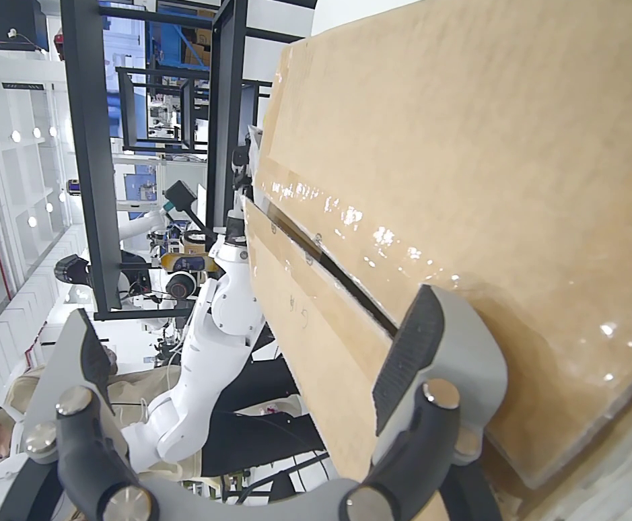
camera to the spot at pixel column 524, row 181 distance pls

9.2 centimeters

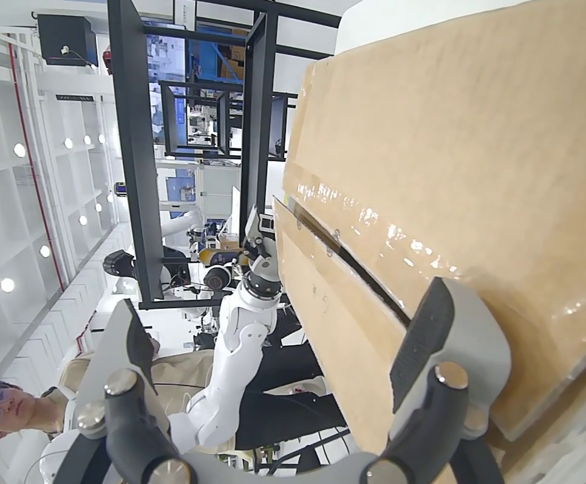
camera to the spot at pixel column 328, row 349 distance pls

21.5 centimeters

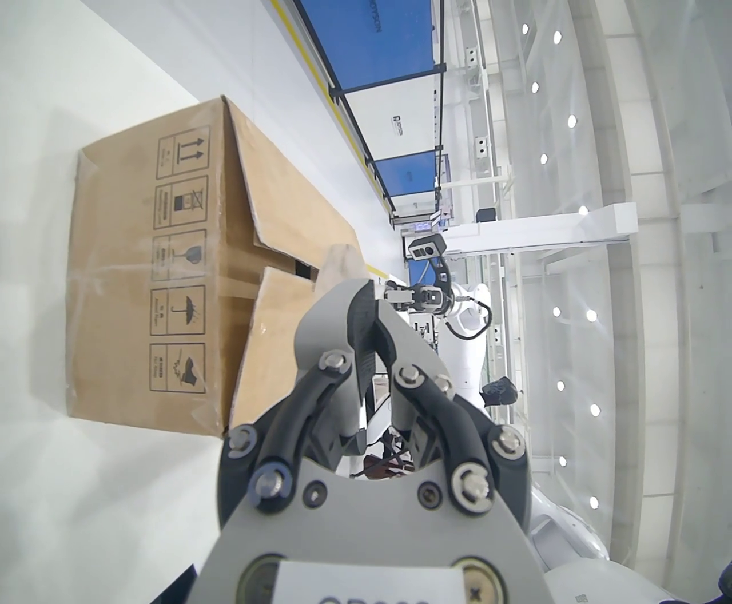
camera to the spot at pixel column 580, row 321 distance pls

522.6 centimeters

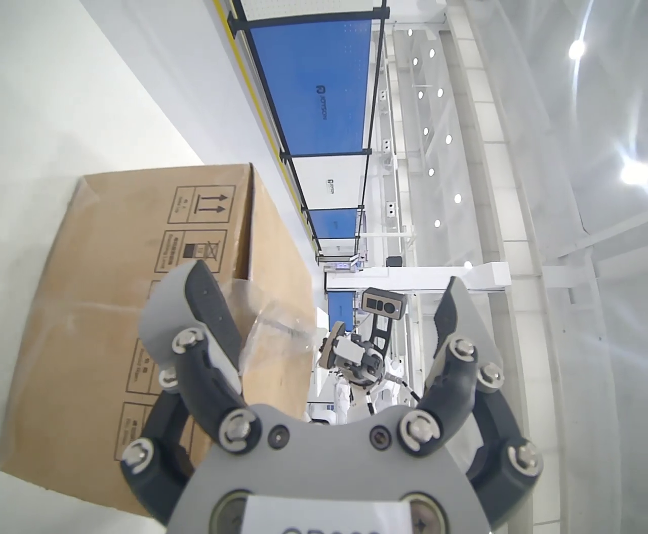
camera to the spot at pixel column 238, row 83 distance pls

191.8 centimeters

